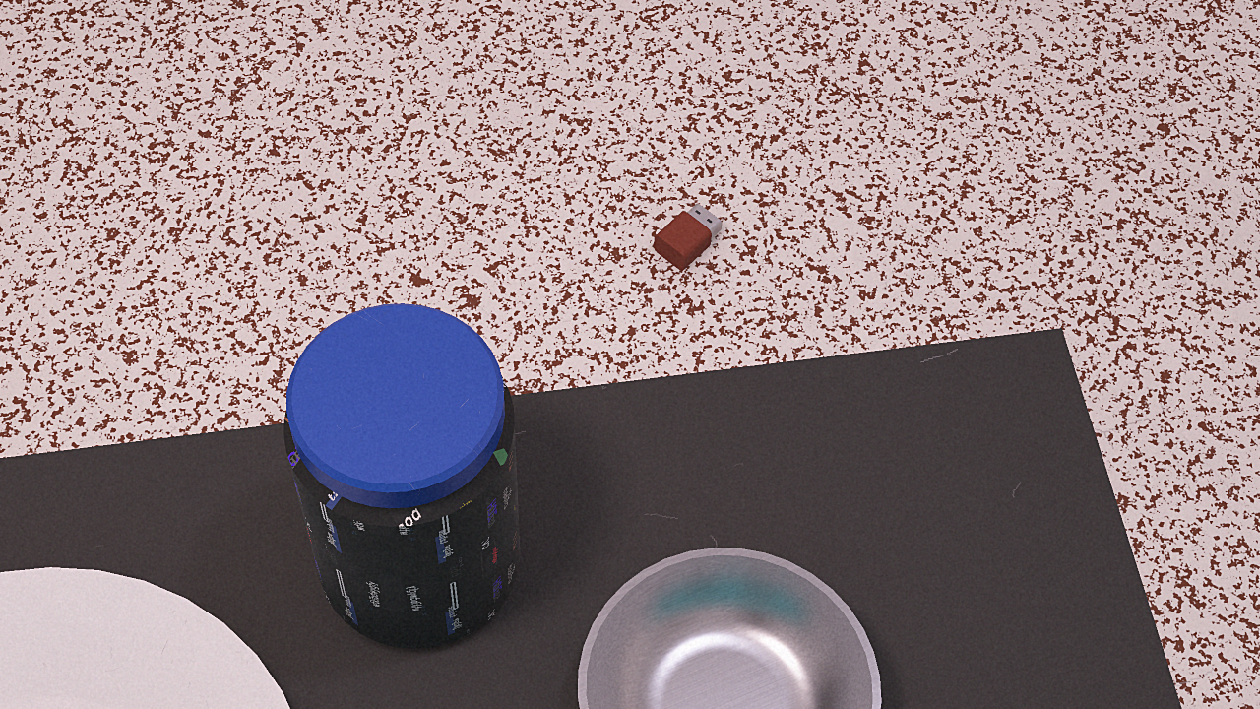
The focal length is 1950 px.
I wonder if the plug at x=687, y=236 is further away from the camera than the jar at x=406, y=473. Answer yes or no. Yes.
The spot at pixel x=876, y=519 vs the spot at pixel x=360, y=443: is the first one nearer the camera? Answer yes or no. No.
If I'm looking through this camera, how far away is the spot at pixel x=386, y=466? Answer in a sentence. The depth is 0.604 metres.
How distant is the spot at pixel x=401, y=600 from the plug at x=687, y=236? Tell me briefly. Roughly 0.209 metres in a straight line.
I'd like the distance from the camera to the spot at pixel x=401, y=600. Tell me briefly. 0.666 metres or so.
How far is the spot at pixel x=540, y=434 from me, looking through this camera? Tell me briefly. 0.756 metres.
